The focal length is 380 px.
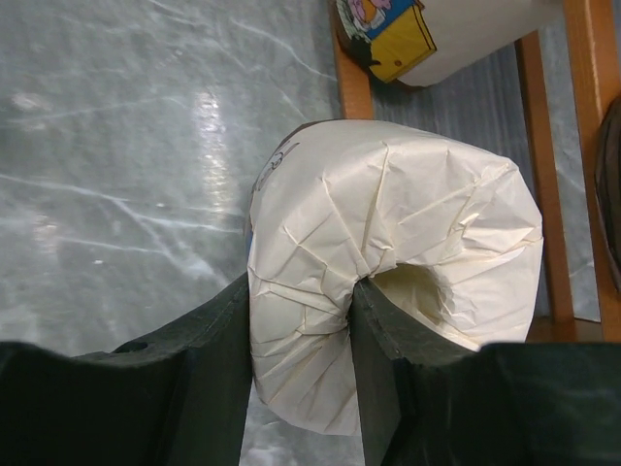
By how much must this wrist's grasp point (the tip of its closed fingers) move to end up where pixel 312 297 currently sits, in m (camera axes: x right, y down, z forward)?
(0.004, 0.002, -0.030)

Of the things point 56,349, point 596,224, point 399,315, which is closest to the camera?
point 399,315

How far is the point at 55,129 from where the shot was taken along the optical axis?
0.741 feet

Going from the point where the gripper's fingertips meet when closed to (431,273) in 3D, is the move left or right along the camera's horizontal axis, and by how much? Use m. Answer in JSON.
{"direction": "right", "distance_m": 0.044}

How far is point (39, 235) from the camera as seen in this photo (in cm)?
22.1

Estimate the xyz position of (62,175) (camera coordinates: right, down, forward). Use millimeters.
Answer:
(-152, -33, 226)

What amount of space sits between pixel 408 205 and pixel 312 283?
3.8cm

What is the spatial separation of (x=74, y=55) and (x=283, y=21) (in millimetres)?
139

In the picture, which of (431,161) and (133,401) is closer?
(133,401)

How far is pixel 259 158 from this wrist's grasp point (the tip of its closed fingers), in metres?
0.138

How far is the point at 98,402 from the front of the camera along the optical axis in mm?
46

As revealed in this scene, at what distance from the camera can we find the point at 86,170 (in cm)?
23.0

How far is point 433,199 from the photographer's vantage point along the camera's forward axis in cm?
11.4

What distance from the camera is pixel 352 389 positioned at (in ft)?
0.442

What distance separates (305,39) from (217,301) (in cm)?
23.6

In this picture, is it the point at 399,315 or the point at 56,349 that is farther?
the point at 56,349

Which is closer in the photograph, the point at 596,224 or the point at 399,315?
the point at 399,315

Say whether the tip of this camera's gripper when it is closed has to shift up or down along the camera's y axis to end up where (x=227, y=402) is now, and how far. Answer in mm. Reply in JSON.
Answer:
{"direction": "down", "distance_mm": 24}

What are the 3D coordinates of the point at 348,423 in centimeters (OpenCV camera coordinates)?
(1.1, 7.1, 13.9)

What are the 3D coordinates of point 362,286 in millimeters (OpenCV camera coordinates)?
(14, 17, 119)

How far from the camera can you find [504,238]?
0.124 meters

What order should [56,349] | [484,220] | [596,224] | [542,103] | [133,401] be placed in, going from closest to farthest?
[133,401]
[484,220]
[596,224]
[56,349]
[542,103]

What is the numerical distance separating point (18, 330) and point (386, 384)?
241 mm

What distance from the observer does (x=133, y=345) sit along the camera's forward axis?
77mm

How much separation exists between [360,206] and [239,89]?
18.6 centimetres

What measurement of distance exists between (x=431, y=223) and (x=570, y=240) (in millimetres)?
311

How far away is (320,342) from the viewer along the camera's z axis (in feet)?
0.412
